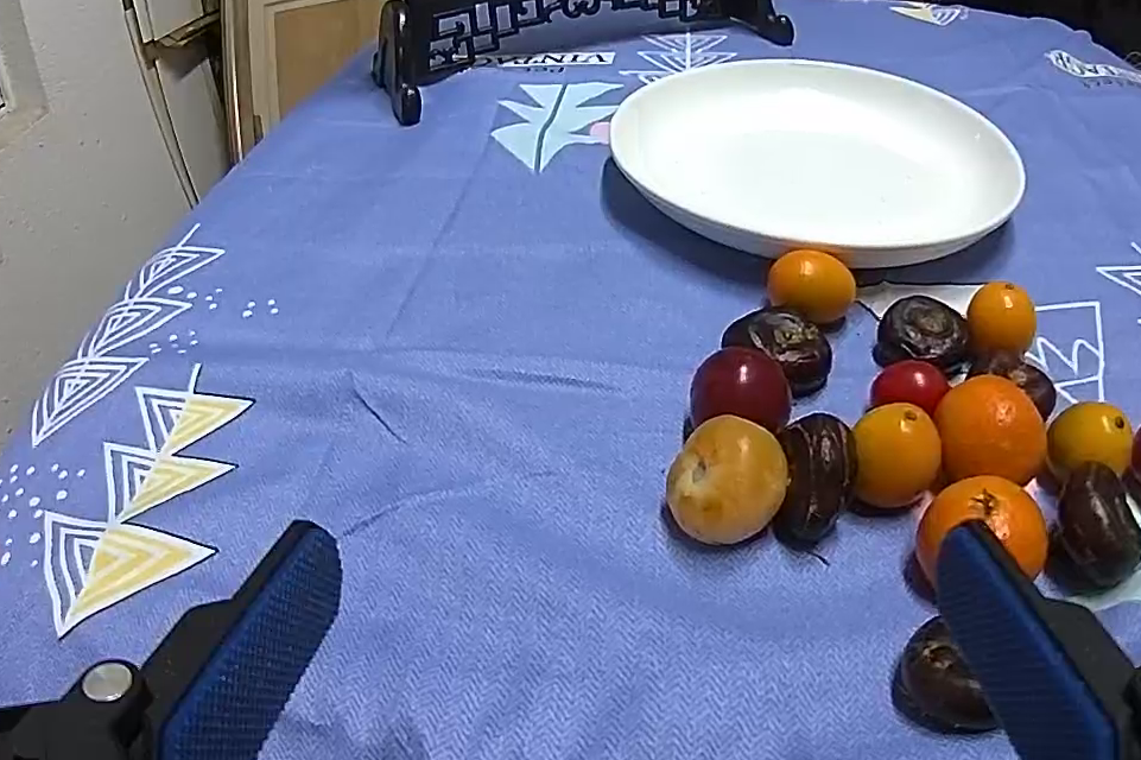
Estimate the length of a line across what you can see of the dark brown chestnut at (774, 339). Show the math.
Physical size ≈ 4.4 cm
Edges: (742, 316), (826, 376)
Apparent size = √((826 − 742)² + (376 − 316)²) = 103 px
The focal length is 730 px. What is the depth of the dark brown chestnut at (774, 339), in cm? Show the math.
Distance = focal length × physical size / apparent size = 730 × 4.4 / 103 = 31.2 cm
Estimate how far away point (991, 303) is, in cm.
30.2
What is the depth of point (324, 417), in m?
0.30
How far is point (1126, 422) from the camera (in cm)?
23.7
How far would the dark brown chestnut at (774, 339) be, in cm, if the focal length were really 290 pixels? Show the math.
Distance = focal length × physical size / apparent size = 290 × 4.4 / 103 = 12.4 cm
